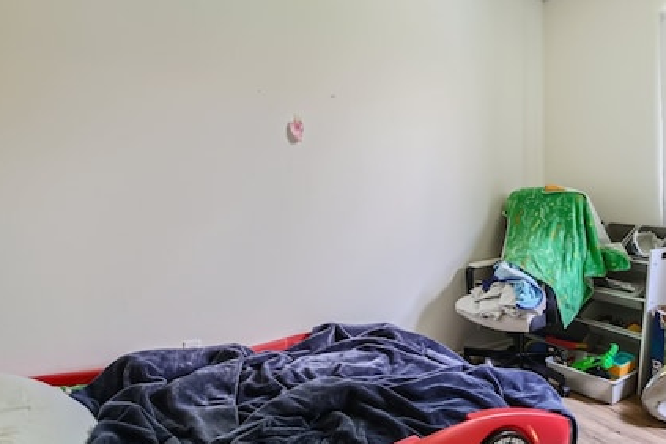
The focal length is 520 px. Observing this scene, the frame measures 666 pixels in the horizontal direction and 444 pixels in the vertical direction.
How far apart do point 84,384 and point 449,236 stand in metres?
2.11

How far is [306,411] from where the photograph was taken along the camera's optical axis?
5.94ft

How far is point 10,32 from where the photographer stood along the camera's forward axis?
221 cm

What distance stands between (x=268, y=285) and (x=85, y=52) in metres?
1.37

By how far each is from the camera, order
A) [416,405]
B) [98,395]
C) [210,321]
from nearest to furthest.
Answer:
[416,405]
[98,395]
[210,321]

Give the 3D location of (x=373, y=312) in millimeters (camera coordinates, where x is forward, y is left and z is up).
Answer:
(3109, -252, -528)

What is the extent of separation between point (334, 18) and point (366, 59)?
0.94ft

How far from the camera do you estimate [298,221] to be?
2.85m

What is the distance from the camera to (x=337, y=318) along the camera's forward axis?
2997mm

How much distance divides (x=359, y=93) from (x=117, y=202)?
137 cm

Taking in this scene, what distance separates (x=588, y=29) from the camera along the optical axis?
328 cm

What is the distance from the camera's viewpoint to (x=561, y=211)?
9.85 ft

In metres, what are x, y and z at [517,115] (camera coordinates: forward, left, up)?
(3.55, -1.32, 0.76)

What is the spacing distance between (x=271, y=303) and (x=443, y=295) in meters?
1.16

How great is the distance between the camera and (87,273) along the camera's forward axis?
7.92 ft

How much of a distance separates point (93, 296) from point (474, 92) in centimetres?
248

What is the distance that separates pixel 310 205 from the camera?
2869 millimetres

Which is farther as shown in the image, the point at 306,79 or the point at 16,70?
the point at 306,79

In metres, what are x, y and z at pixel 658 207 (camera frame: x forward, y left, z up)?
(2.96, -1.98, 0.09)

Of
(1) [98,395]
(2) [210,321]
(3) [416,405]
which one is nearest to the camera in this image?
(3) [416,405]

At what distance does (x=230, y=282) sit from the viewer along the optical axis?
8.88 feet

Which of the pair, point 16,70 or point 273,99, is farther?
point 273,99

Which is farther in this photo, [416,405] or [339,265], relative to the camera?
[339,265]
